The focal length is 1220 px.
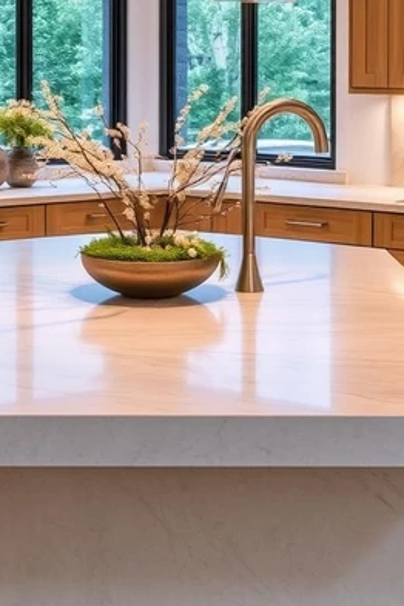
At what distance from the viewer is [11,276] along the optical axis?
308cm

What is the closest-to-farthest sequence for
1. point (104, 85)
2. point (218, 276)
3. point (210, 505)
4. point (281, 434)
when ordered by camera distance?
1. point (281, 434)
2. point (210, 505)
3. point (218, 276)
4. point (104, 85)

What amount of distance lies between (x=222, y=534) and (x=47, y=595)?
1.15 ft

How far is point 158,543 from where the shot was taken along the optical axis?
93.3 inches

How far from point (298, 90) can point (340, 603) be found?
13.2ft

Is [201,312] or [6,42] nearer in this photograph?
[201,312]

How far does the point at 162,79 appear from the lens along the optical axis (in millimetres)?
6563

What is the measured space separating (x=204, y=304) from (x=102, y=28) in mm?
3973

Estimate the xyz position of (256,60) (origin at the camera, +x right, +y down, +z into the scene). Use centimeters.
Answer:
(28, -123, 617)

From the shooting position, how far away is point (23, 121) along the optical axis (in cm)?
544

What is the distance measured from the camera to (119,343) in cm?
239

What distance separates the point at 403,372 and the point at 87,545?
2.25ft

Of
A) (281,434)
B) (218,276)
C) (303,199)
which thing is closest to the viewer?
(281,434)

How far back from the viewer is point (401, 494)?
7.73 ft

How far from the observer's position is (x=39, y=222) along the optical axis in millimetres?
5435

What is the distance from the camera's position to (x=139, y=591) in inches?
93.8

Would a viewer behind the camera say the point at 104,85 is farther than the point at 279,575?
Yes

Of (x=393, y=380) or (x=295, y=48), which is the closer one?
(x=393, y=380)

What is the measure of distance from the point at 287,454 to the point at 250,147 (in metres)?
1.10

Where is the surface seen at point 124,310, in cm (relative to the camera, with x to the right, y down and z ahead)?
(-17, 2, 270)

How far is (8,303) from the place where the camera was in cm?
274

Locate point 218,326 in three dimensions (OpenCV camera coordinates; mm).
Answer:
(33, 46, 2547)

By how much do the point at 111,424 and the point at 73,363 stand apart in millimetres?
324
